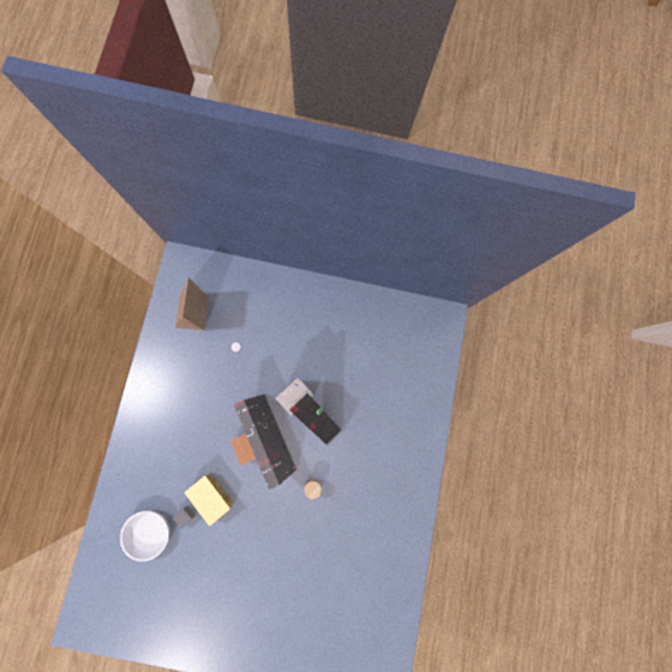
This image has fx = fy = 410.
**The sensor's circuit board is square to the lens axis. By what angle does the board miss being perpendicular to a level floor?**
Approx. 81 degrees

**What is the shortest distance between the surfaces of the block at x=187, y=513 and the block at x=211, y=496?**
Approx. 2.5 cm

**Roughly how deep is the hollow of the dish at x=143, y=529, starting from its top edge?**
Approx. 2.5 cm

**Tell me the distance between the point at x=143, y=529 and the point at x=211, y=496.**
Approx. 16.3 cm

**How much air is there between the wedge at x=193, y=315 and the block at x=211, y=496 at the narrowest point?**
Approx. 29.8 cm

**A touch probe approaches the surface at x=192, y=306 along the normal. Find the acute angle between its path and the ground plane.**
Approx. 0 degrees

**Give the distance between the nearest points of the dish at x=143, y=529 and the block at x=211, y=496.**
Approx. 6.7 cm

